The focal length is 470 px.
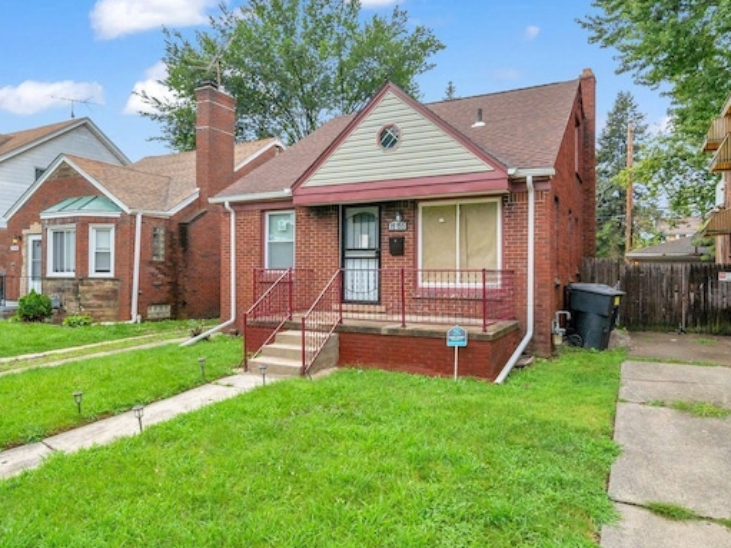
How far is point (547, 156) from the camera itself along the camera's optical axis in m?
7.90

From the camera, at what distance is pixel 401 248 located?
361 inches

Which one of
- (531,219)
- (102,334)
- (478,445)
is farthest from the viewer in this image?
(102,334)

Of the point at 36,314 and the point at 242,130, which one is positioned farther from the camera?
the point at 242,130

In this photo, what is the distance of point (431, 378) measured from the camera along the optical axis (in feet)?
22.1

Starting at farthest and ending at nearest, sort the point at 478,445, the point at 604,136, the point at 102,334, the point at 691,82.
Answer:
the point at 604,136, the point at 691,82, the point at 102,334, the point at 478,445

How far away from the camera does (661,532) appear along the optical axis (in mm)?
2810

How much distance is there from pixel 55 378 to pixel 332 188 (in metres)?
5.50

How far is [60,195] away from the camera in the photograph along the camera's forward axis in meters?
15.9

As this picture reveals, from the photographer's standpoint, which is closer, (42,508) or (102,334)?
(42,508)

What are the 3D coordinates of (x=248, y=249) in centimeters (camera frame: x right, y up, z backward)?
(-276, 57, -1120)

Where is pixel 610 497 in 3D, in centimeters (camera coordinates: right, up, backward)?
(173, -158, -324)

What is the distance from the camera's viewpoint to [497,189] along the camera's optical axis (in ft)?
25.5

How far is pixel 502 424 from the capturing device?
14.9 feet

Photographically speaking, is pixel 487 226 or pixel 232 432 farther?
pixel 487 226

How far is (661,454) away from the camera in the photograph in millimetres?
3965

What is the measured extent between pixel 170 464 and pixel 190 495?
2.15ft

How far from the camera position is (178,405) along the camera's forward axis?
5792 millimetres

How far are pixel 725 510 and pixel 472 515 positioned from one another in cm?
174

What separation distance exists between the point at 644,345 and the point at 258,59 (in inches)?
1043

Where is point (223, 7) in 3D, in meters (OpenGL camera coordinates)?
(-8.80, 16.60, -29.59)

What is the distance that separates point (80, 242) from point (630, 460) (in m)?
14.9

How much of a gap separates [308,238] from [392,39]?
2312 centimetres
